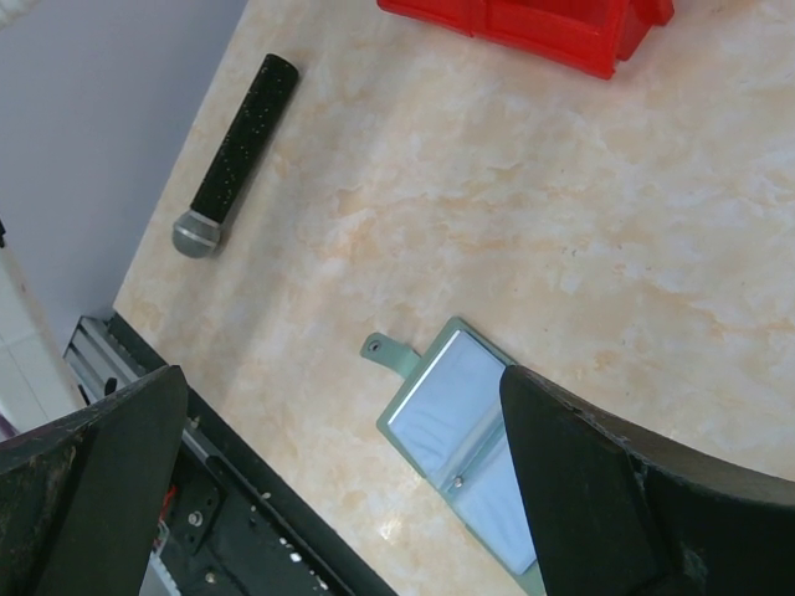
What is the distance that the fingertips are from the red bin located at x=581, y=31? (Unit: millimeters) Roughly 308 millimeters.
